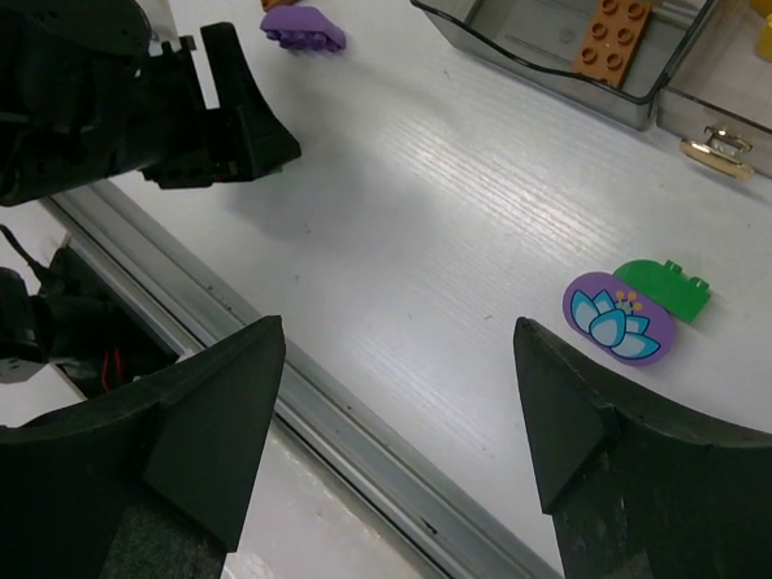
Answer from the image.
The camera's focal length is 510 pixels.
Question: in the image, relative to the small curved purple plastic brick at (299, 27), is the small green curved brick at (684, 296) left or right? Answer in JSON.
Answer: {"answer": "right"}

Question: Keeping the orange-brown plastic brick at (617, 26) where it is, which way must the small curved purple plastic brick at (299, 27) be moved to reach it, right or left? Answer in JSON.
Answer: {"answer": "right"}

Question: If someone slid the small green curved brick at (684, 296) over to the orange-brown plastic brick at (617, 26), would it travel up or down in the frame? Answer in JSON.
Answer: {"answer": "up"}

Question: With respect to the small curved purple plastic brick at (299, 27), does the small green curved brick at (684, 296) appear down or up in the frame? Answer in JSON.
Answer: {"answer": "down"}

